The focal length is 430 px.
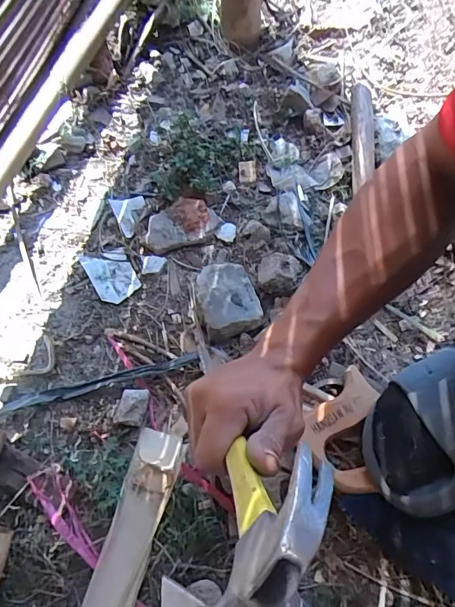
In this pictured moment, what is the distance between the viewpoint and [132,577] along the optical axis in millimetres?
416

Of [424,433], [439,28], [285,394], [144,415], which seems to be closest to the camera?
[285,394]

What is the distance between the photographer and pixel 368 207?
14.30 inches

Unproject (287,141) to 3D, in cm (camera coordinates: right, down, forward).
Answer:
(9.6, -26.0, 69.3)

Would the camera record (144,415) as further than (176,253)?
No

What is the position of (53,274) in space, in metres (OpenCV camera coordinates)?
(-0.235, -0.039, 0.585)

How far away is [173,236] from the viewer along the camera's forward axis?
59.7 cm

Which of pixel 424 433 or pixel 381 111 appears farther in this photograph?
pixel 381 111

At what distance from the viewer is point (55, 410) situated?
0.506 metres

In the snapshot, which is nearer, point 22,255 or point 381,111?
point 22,255

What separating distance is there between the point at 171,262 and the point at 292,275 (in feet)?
0.551

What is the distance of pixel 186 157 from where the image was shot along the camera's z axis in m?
0.620

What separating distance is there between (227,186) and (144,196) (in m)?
0.125

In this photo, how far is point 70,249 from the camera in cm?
60.2

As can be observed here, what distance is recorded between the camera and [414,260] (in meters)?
0.365

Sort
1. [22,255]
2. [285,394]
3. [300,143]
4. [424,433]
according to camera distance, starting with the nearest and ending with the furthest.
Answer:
[285,394]
[424,433]
[22,255]
[300,143]

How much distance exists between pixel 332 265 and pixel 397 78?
55.7cm

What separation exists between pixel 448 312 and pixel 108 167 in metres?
0.539

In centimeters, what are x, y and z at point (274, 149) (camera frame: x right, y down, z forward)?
(7.5, -24.4, 68.4)

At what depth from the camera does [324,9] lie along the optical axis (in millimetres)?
796

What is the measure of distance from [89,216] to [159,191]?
108 millimetres

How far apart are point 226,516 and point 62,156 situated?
0.560m

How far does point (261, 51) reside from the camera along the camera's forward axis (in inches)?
30.16
